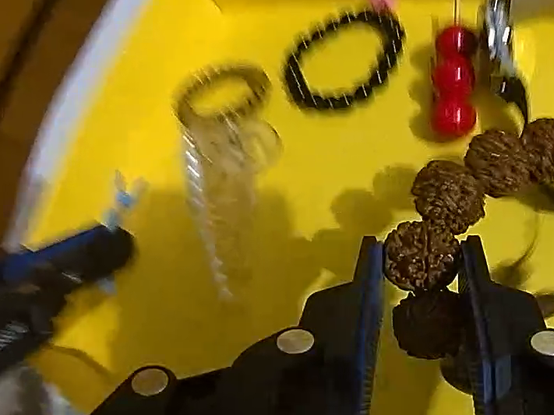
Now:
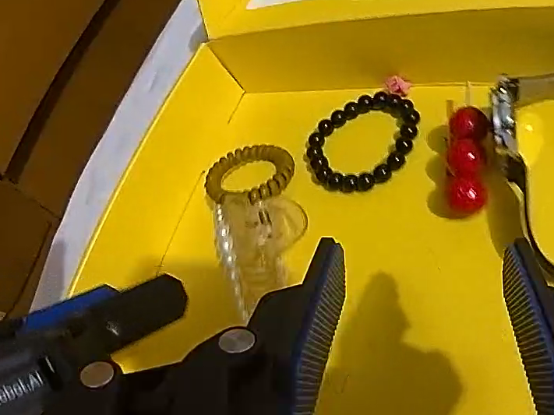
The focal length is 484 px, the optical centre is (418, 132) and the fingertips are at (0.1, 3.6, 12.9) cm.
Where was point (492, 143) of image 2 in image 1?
[483, 62]
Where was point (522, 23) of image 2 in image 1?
out of view
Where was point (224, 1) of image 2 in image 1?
out of view
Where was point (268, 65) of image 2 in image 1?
out of view
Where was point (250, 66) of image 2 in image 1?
out of view
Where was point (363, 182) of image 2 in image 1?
[343, 104]
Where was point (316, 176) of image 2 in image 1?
[293, 97]
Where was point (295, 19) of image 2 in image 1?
out of view
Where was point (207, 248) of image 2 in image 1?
[175, 175]
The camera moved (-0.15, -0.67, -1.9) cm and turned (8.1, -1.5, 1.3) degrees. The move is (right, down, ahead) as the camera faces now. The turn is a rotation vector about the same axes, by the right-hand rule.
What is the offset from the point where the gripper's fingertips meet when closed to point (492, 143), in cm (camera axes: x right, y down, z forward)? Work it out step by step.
In image 1: (483, 62)
Lens distortion: small
With the camera's turn undone = (483, 62) rotated by (-8.1, 1.5, -1.3) degrees = (494, 129)
Shift in y = 129 - 143 = -14 px
Pixels from centre = 129 - 132 = -3 px
Depth = (focal length × move down - pixels from centre × move ahead) / shift = (484 × (-0.67) - (-3) × (-1.9)) / (-14) = (-324.28 - 5.7) / (-14) = -329.98 / (-14) = 23.6 cm
Right of the camera = (x - centre x) × depth / focal length = (492 - 418) × 23.6 / 484 = 3.6 cm
Down from the camera = (y - centre y) × depth / focal length = (143 - 132) × 23.6 / 484 = 0.5 cm
From the fingertips = (right, down, depth) - fingertips = (3.6, 0.5, 23.6) - (0.1, 3.6, 12.9) = (3.5, -3.1, 10.7) cm
Between the fingers? no
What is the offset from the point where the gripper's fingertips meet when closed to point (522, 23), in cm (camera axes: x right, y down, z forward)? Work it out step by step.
In image 1: out of view, so can't triangulate
Estimated depth ≈ 23.1 cm
Right of the camera ≈ 5.1 cm
Down from the camera ≈ -5.4 cm
From the fingertips = (right, down, depth) - fingertips = (5.1, -5.4, 23.1) - (0.1, 3.6, 12.9) = (5.0, -9.0, 10.2) cm
Between the fingers? no
